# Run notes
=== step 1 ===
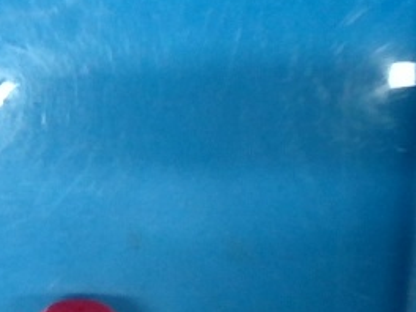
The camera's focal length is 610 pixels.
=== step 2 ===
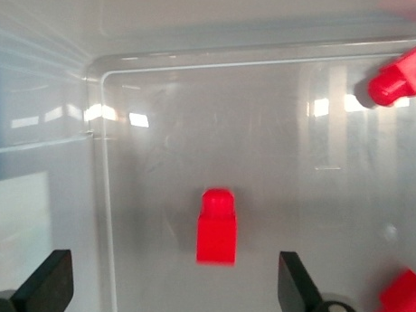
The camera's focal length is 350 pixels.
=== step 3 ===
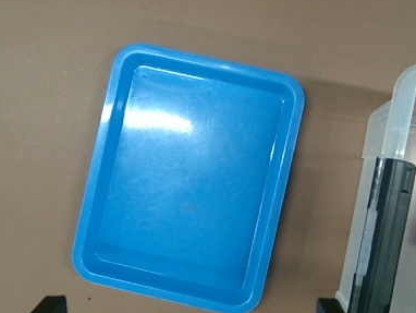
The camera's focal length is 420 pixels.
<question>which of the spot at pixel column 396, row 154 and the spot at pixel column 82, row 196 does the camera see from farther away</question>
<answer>The spot at pixel column 82, row 196</answer>
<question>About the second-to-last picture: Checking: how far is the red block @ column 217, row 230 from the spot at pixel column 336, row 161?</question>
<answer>About 11.7 cm</answer>
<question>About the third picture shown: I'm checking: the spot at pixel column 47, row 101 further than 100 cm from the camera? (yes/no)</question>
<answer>No</answer>
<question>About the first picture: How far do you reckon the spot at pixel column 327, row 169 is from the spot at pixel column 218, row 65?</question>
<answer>About 4.5 cm</answer>
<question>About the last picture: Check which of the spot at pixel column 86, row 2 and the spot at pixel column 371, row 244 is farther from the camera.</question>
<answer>The spot at pixel column 86, row 2</answer>
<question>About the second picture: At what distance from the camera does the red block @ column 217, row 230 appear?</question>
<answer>About 27.8 cm</answer>
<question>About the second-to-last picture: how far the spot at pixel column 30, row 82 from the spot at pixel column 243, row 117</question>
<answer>About 18.3 cm</answer>
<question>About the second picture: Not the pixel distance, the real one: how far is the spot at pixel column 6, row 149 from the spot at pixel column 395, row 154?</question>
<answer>About 32.8 cm</answer>
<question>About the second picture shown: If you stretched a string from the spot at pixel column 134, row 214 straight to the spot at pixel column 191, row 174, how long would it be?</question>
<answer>About 6.3 cm</answer>
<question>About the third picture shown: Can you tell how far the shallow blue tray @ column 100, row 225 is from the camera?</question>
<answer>About 59.9 cm</answer>
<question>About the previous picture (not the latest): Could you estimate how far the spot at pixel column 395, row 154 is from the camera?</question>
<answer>About 29.7 cm</answer>
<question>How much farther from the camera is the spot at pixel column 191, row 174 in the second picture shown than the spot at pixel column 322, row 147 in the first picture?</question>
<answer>11.8 cm</answer>
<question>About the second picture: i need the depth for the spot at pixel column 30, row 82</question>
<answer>About 28.8 cm</answer>
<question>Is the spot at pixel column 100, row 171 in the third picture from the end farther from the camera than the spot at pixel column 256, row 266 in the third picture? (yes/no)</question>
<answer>No</answer>
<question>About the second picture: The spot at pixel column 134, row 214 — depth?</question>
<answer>About 31.4 cm</answer>
